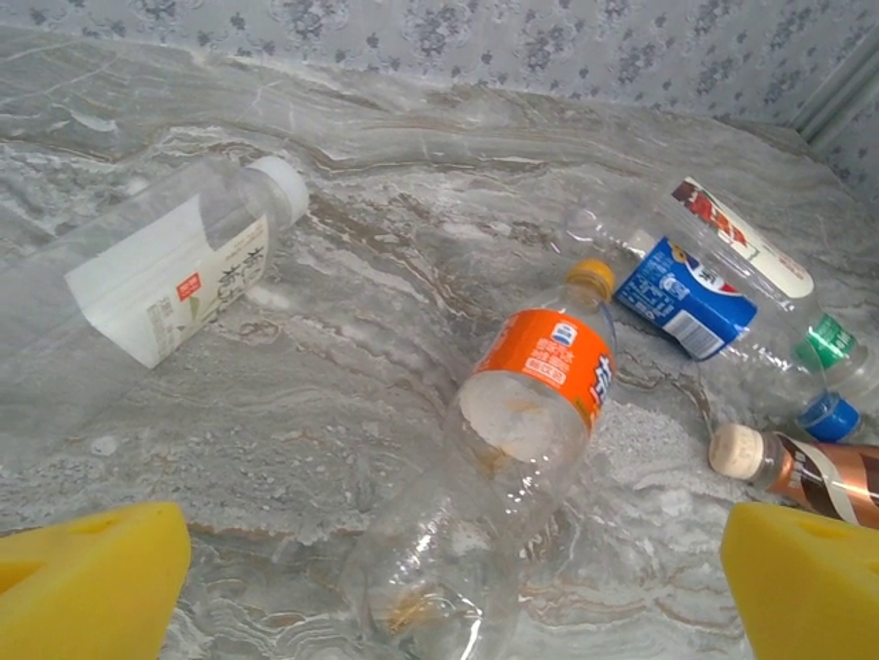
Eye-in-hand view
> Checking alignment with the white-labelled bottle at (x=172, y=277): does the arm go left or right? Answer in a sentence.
In this image, the white-labelled bottle at (x=172, y=277) sits on the gripper's left.
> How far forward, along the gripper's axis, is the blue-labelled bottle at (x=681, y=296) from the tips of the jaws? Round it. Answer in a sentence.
The forward offset of the blue-labelled bottle at (x=681, y=296) from the gripper's fingertips along the tool axis is 10 inches.
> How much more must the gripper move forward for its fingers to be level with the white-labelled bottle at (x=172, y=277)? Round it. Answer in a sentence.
Looking down the gripper's axis, the fingertips are behind the white-labelled bottle at (x=172, y=277) by 6 inches.
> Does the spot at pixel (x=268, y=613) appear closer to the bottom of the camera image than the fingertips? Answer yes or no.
Yes.
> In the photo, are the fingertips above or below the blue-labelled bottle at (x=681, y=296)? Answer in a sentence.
In the photo, the fingertips are below the blue-labelled bottle at (x=681, y=296).
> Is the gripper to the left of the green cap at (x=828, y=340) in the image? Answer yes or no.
Yes.
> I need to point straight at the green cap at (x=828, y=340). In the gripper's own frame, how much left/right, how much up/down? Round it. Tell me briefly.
Go 10 inches right and 4 inches down.
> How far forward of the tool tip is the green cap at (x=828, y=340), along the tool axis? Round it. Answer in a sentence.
Ignoring sideways offset, the green cap at (x=828, y=340) is ahead of the fingertips along the gripper's pointing direction by 11 inches.
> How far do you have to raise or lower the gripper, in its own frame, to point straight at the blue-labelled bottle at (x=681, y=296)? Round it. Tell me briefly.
Go 2 inches down.
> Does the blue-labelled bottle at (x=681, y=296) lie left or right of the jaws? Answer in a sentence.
From the hand's current position, the blue-labelled bottle at (x=681, y=296) is to the right.
